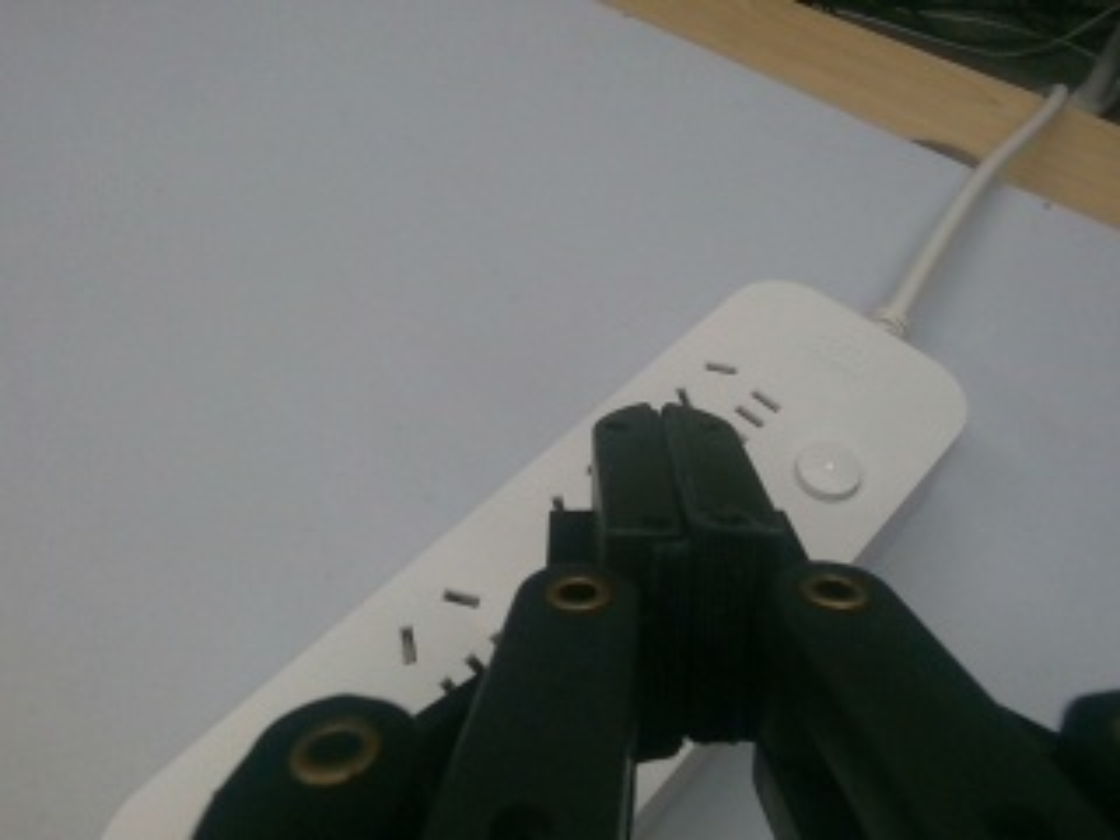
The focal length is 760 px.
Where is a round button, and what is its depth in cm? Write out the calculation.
Position in the image: (827, 467)
Endpoints: (796, 470), (862, 470)
Apparent span = 862 - 796 = 66 px
Actual span ≈ 1.5 cm
Distance from the camera = focal length × actual span / apparent span = 760 × 1.5 / 66 = 17.3 cm
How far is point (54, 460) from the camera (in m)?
0.215
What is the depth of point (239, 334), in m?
0.240
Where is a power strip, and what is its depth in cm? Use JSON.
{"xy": [845, 407], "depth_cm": 18.1}
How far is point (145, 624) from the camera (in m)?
0.186
